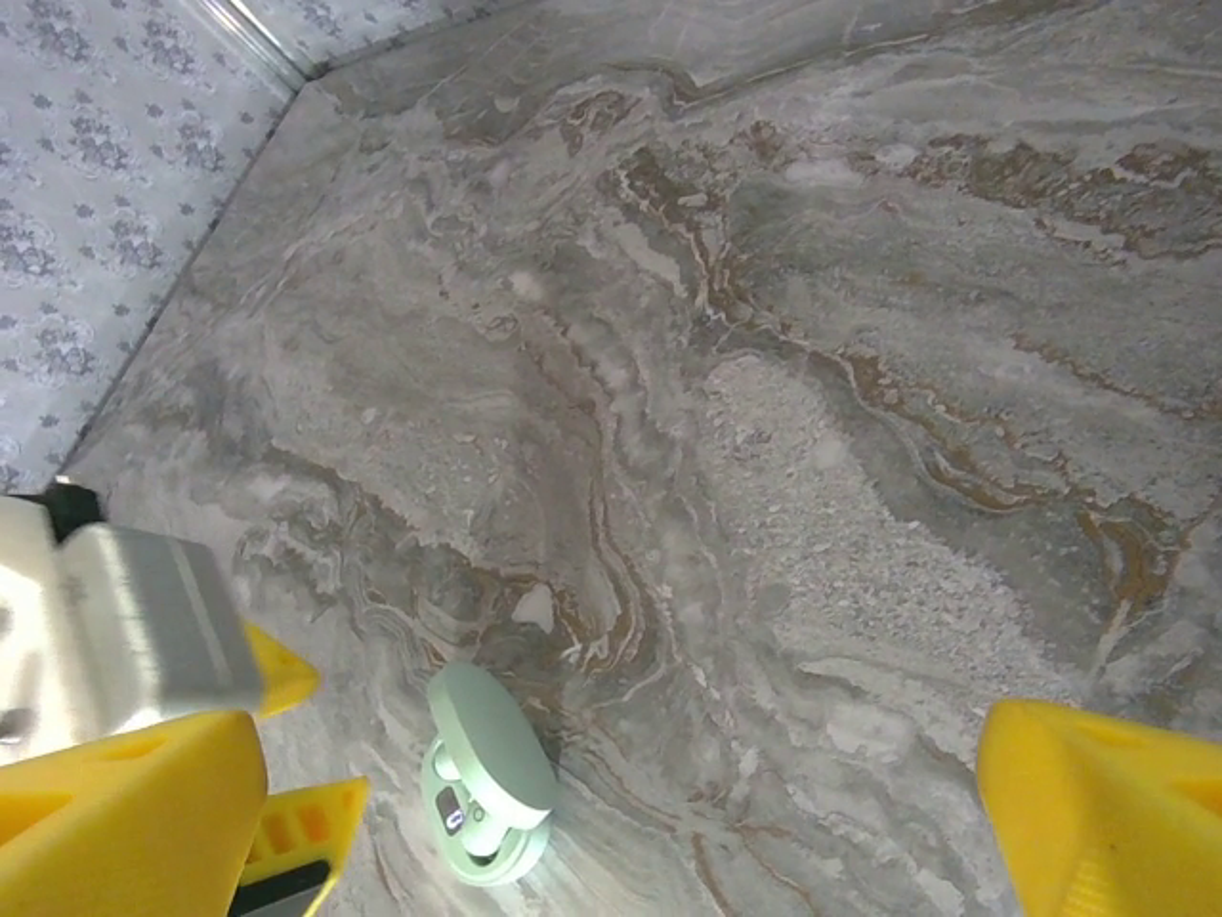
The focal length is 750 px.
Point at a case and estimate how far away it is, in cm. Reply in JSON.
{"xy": [487, 780], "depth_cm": 22.2}
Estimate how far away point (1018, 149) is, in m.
0.276
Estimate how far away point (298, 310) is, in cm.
51.7
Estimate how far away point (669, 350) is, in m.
0.321
